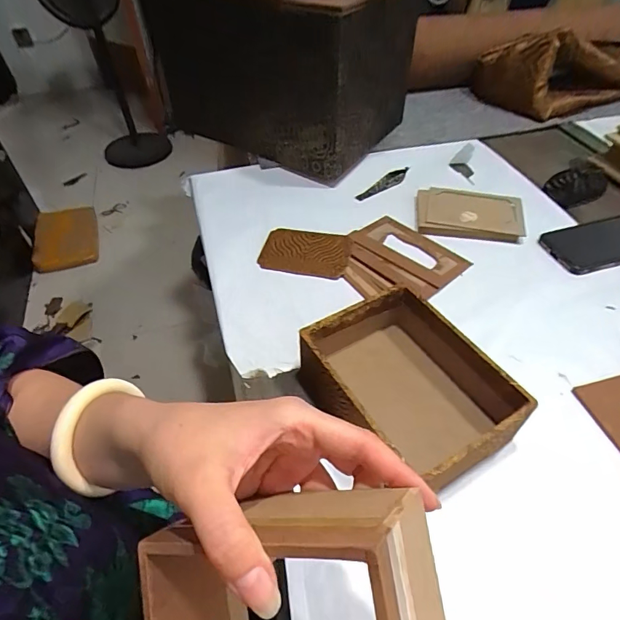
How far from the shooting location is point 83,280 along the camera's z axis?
166.6 centimetres

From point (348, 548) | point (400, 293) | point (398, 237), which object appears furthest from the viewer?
point (398, 237)

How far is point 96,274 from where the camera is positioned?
1.70m

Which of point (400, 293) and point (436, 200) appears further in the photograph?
point (436, 200)

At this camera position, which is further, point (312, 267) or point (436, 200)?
point (436, 200)

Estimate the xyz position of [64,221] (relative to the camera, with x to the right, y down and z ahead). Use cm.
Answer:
(-100.8, -36.5, 174.2)

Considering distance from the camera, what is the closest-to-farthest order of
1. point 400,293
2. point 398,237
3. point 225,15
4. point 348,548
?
point 348,548, point 400,293, point 225,15, point 398,237

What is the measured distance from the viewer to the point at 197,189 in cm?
73.5

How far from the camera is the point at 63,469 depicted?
0.28 meters

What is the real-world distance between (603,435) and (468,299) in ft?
0.68

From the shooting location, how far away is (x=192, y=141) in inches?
80.37

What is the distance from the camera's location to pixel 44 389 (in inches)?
13.70

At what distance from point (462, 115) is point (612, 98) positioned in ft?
1.04

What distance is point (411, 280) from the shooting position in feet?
1.88

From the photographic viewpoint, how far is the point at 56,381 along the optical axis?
36.2cm

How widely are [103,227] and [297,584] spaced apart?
1819 millimetres

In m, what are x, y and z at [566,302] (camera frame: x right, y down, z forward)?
(0.328, -0.010, 0.542)

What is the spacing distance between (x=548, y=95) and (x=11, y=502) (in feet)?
3.54

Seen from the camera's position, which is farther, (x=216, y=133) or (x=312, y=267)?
(x=216, y=133)

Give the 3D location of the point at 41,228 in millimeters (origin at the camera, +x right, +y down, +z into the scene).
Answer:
(-1064, -323, 1679)

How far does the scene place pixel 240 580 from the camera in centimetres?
16.9

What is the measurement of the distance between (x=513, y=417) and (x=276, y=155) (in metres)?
0.60

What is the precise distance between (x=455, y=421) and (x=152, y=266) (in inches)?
60.41
